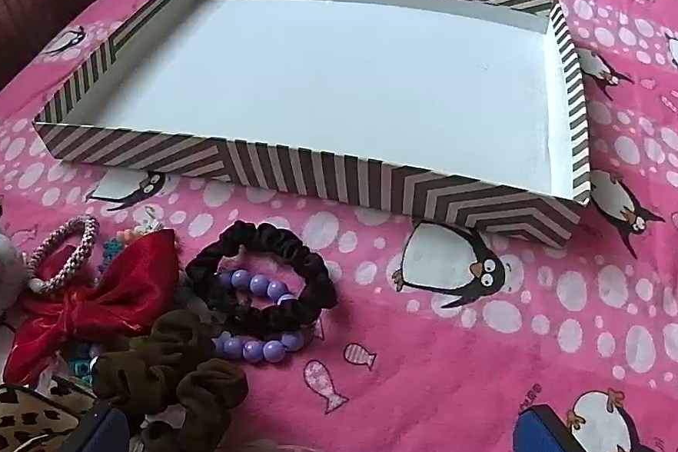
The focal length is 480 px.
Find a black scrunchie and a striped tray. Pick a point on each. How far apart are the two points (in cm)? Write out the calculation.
Black scrunchie: pixel (264, 239), depth ≈ 22.6 cm
Striped tray: pixel (392, 187), depth ≈ 21.6 cm
Gap across the image ≈ 6.5 cm
Depth gap = 22.6 - 21.6 = 1.0 cm
Straight-line distance = √(gap across the image² + depth gap²) = √(6.5² + 1.0²) = 6.6 cm
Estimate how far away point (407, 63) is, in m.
0.302
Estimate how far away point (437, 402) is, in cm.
18.6
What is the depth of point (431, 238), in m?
0.228
